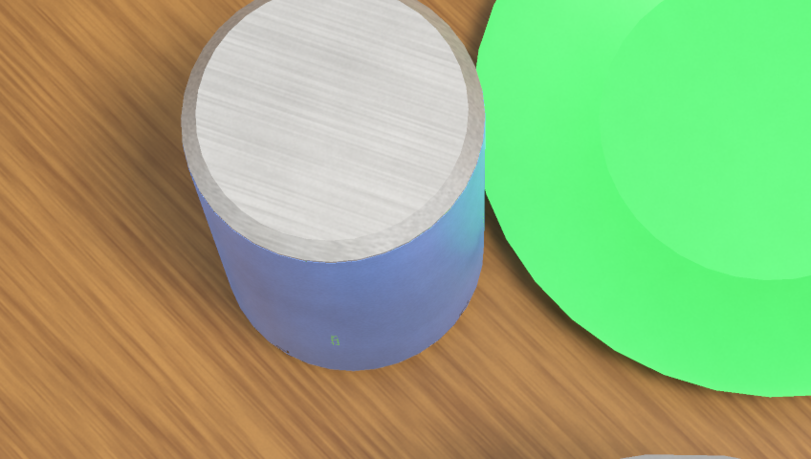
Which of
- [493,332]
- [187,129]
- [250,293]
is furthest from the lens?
[493,332]

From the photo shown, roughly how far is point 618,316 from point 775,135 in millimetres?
75

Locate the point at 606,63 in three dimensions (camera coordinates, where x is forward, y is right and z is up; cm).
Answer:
(65.5, 5.9, 4.9)

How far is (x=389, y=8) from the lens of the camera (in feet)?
1.796

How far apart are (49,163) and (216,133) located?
131 millimetres

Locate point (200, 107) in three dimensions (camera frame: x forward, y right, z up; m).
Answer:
(0.541, -0.050, 0.029)

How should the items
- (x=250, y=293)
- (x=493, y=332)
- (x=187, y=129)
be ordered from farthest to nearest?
1. (x=493, y=332)
2. (x=250, y=293)
3. (x=187, y=129)

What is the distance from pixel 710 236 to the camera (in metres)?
0.638

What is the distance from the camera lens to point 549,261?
24.64 inches

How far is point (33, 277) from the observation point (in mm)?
644

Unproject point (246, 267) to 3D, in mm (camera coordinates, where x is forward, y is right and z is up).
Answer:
(563, -40, -10)

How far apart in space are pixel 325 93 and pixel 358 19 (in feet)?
0.068

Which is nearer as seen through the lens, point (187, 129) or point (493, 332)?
point (187, 129)

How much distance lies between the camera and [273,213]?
0.532 metres

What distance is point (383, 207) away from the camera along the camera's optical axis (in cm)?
53.1

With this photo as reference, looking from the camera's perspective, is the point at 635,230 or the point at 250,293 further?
the point at 635,230

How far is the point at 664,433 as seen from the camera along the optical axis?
2.048ft

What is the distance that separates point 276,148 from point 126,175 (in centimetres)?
12.7

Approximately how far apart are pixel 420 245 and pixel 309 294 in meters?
0.035

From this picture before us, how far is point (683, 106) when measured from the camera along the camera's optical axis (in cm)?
65.0

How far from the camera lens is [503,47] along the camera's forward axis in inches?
25.46

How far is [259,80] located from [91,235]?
0.410ft
